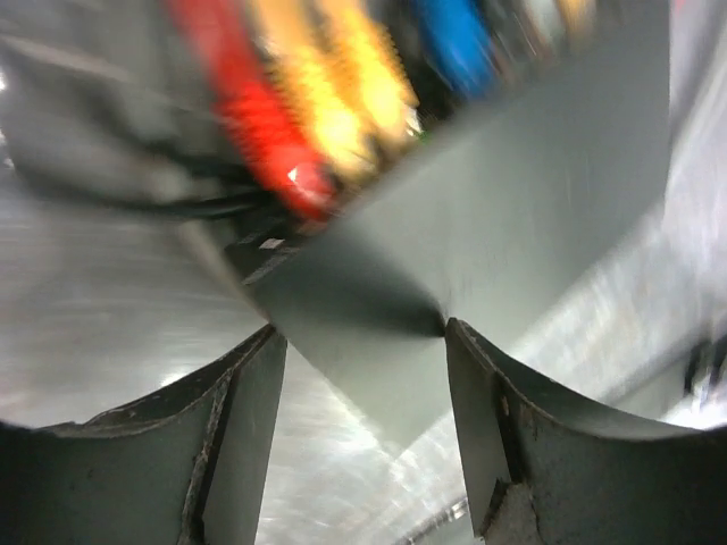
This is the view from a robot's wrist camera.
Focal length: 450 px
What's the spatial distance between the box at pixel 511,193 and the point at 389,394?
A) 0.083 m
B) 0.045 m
A

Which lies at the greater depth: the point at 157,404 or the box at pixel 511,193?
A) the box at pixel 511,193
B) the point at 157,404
A

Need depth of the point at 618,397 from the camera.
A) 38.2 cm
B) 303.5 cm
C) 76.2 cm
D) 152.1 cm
A

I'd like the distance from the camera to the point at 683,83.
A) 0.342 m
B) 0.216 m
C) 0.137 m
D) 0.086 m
B

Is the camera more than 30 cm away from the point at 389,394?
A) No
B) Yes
A

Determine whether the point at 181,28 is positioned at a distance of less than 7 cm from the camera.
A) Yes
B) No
B

